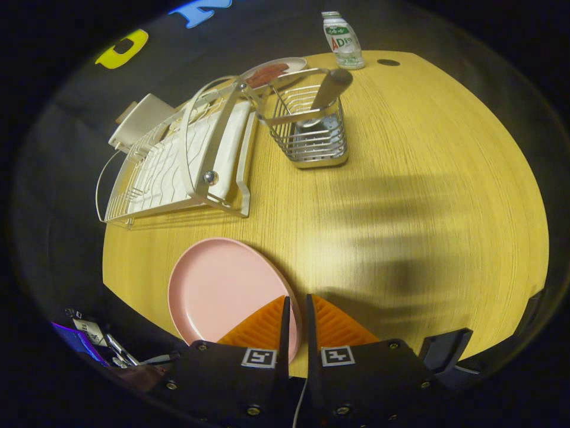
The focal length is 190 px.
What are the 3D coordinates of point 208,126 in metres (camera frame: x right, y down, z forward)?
(-0.164, -0.213, 0.352)

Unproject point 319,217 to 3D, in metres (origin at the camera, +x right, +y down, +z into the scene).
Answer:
(0.036, 0.004, 0.204)

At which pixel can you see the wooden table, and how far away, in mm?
(436,178), 164 mm

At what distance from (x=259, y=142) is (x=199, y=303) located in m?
0.284

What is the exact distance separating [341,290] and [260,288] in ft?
0.271

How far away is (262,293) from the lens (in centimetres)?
18.7

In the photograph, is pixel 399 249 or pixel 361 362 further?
pixel 399 249

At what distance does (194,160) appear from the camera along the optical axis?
327mm

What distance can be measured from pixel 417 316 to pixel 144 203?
53.3 cm

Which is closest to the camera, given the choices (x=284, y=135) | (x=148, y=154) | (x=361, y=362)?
(x=361, y=362)

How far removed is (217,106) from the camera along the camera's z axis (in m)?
0.399

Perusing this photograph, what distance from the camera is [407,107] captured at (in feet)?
0.684

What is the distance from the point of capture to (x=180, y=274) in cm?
23.0

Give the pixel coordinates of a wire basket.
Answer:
(311, 134)

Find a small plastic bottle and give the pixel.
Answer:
(342, 40)

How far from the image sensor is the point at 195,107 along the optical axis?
11.85 inches

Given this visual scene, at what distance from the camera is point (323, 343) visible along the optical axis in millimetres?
74

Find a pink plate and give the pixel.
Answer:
[222,288]

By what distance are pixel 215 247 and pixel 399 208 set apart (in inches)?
8.34

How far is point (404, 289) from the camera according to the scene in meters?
0.143

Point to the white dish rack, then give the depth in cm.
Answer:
(180, 160), 15.6 cm

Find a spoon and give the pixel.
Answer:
[331,90]
